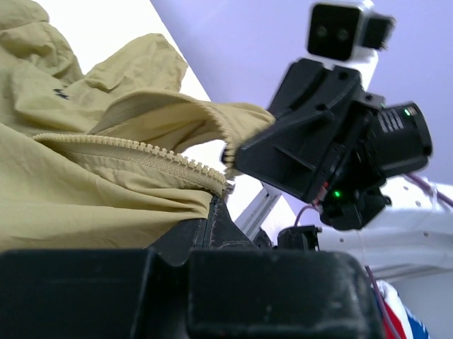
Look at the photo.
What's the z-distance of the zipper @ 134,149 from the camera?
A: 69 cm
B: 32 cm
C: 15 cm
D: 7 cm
C
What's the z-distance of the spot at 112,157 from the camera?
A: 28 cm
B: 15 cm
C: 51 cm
B
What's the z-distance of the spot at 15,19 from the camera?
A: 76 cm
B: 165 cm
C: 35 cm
C
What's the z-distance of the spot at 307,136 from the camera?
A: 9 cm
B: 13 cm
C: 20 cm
C
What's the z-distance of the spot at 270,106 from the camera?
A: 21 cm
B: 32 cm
A
